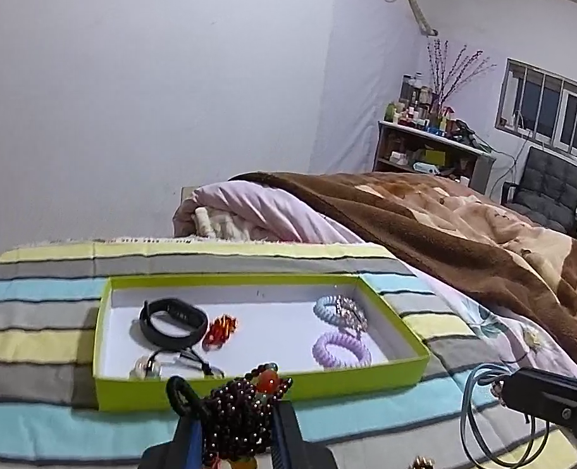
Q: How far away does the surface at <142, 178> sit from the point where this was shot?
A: 1.404 m
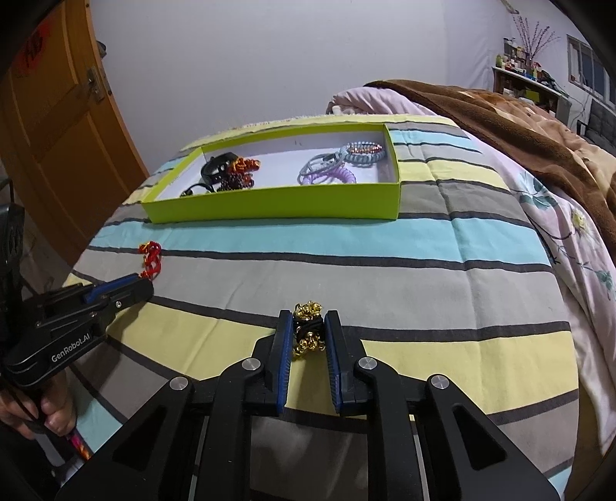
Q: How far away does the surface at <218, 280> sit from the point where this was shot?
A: 0.171 m
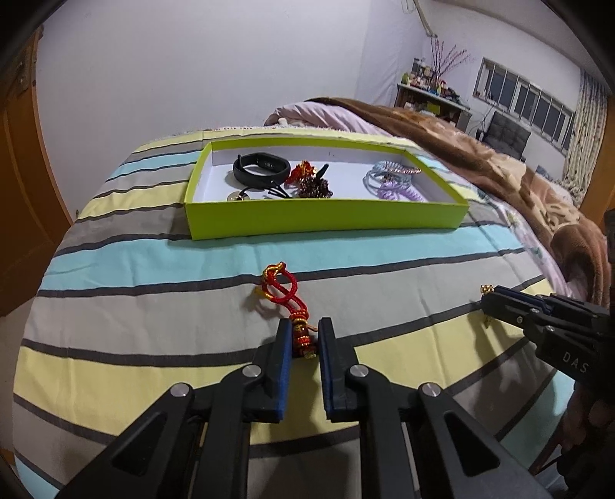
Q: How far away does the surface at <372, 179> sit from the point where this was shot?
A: 0.275 m
